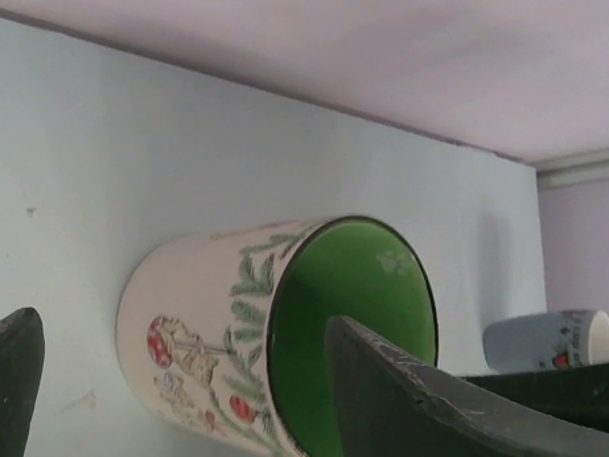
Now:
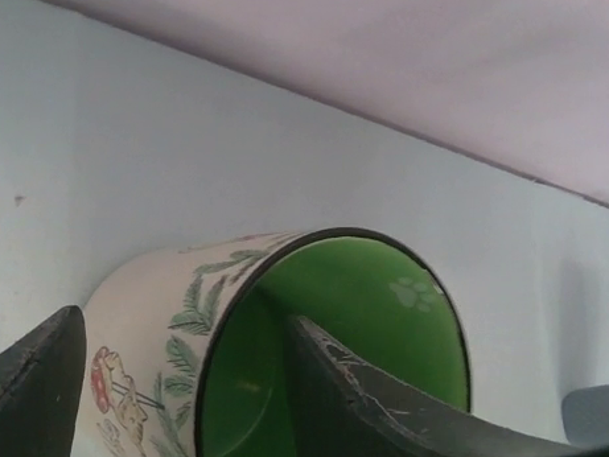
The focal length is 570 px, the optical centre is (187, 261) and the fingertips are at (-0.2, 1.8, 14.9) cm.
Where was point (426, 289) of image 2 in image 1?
[404, 258]
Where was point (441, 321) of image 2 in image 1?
[415, 282]
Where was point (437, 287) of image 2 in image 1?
[413, 256]
